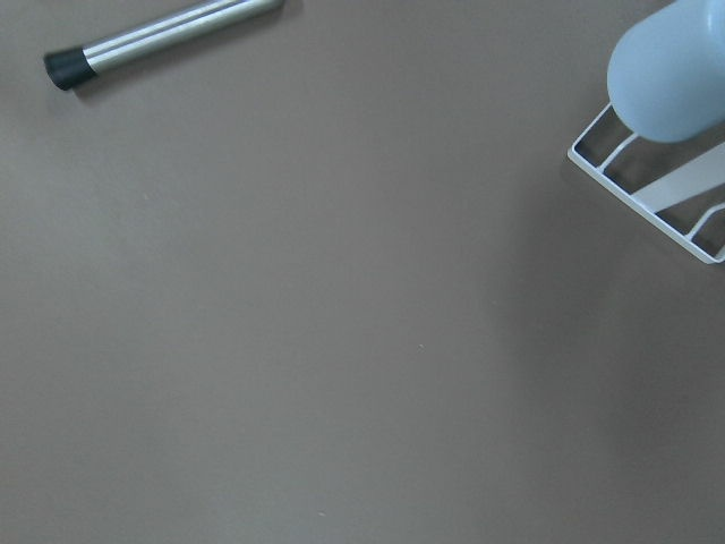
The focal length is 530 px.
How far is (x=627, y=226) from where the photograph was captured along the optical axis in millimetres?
391

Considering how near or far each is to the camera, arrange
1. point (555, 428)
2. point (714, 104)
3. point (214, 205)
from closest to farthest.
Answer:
point (714, 104) → point (555, 428) → point (214, 205)

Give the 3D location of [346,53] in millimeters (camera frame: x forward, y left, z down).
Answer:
(430, 14, -181)

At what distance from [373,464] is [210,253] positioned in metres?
0.213

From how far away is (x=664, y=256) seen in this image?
0.386 metres

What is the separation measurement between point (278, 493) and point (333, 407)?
0.263ft

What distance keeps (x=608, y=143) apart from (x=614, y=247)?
79mm

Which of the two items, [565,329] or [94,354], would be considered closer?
[565,329]

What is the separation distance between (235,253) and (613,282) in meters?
0.294

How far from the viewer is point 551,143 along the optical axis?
15.87 inches

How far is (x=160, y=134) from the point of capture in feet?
1.473

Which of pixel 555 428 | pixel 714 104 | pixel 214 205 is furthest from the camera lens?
pixel 214 205

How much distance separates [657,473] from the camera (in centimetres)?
37.5

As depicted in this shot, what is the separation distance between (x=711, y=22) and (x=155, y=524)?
1.614 feet

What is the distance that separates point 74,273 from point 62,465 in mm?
161

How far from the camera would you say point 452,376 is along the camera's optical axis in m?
0.400

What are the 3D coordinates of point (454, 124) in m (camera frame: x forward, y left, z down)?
(0.414, -0.072, -0.119)

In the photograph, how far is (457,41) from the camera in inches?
16.47

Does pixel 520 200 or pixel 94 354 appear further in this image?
pixel 94 354

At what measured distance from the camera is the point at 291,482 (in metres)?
0.411

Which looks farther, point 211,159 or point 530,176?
point 211,159

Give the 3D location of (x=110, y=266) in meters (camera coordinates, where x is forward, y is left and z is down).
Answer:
(0.447, 0.214, -0.007)

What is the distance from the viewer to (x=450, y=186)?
41.1 centimetres
